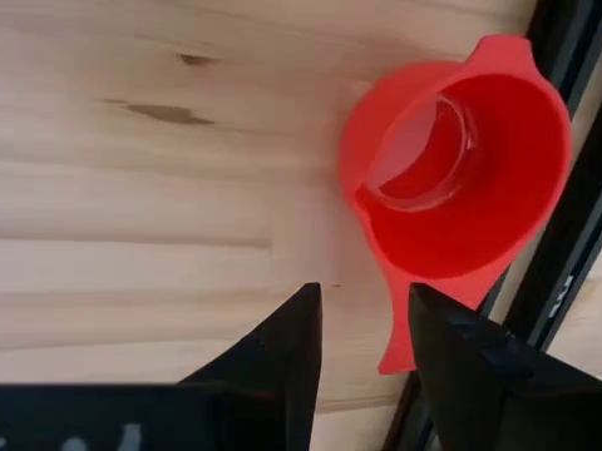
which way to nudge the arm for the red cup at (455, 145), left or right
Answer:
Hmm, right.
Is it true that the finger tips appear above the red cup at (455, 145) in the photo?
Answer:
No.
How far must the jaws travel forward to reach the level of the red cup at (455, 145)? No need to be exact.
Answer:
Close to 8 cm.
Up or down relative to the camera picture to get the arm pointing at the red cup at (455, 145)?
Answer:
Up, as the camera sees it.
